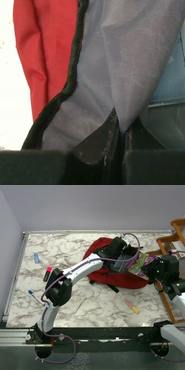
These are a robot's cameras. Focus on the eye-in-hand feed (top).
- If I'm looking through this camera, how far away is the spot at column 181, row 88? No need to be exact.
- Depth: 0.24 m.
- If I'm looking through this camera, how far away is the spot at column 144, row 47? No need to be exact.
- Depth: 0.11 m.
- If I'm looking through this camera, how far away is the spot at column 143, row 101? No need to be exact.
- Depth: 0.11 m.
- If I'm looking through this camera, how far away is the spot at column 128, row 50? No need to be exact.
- Depth: 0.11 m.
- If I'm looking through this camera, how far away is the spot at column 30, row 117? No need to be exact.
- Depth: 0.38 m.
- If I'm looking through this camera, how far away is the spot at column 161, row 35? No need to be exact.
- Depth: 0.11 m.
